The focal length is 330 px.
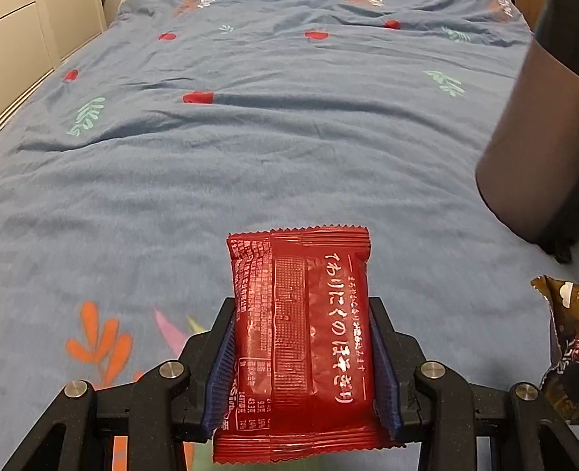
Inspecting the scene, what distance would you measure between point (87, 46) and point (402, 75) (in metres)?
0.823

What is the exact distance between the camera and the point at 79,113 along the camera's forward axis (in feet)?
1.372

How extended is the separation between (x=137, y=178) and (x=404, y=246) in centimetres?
24.6

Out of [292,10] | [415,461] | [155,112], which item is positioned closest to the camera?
[415,461]

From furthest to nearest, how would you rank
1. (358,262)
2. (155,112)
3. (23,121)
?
1. (23,121)
2. (155,112)
3. (358,262)

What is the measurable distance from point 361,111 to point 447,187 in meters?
0.139

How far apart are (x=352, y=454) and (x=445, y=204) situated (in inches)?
8.24

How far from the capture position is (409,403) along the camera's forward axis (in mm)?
68

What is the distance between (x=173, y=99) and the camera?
1.283ft

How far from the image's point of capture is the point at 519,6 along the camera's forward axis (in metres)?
1.200

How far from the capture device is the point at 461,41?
0.594 meters

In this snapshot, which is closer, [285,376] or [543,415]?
[543,415]

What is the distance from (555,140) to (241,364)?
263 millimetres

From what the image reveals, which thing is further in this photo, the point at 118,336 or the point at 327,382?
the point at 118,336

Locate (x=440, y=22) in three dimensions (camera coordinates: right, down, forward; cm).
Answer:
(36.7, -51.9, 62.6)

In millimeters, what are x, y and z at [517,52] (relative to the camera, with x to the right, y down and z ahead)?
(573, -454, 588)

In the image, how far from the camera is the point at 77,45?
1063 millimetres

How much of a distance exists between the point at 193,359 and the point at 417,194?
24.0 centimetres

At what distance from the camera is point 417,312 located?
0.205 m

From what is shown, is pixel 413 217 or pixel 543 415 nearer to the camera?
pixel 543 415

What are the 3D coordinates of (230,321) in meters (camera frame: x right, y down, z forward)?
(-0.018, 0.027, 0.100)

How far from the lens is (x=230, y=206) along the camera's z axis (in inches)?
10.58

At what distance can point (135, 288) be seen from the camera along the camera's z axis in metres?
0.222
